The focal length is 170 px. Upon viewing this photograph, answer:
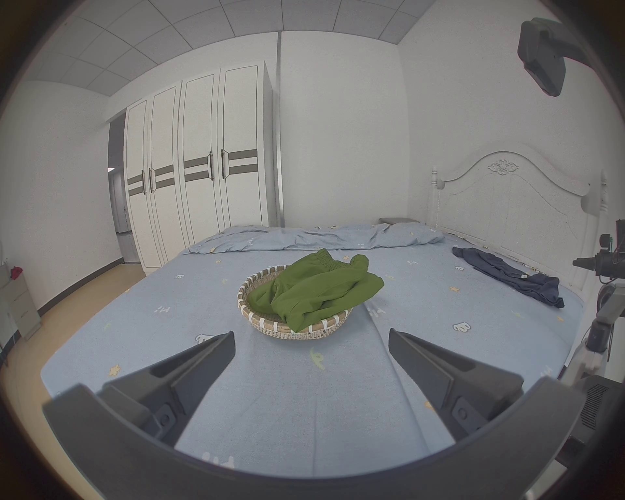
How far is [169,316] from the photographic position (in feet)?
1.201

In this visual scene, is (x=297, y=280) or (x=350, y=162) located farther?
(x=350, y=162)

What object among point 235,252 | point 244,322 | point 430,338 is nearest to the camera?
point 430,338

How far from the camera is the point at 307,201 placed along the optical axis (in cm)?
185.7

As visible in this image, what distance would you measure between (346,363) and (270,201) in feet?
4.805

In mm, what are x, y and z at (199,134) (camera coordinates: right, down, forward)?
(-960, -982, 1092)

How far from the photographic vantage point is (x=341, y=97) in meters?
1.492

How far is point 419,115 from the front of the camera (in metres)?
1.359

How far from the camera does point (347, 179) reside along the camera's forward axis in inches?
70.96

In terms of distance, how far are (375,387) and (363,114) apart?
7.523 feet

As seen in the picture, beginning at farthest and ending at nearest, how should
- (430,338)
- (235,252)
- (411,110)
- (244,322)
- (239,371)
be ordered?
(411,110)
(235,252)
(244,322)
(430,338)
(239,371)

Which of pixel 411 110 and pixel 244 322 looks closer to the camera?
pixel 244 322

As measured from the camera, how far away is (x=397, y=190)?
6.114 ft

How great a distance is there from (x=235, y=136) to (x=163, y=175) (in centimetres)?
79.2

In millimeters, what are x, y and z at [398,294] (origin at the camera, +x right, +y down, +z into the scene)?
(263, 136, 471)

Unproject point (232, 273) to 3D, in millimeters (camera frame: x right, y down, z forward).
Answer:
(-322, 94, 638)

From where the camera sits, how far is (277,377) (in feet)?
0.801

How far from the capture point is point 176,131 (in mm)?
1044

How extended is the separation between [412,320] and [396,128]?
7.263 ft

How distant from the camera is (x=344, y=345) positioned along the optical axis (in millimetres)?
311

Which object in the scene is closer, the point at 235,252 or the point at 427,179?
the point at 235,252

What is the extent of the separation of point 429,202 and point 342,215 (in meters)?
0.948

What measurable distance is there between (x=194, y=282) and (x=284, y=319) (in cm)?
49.8
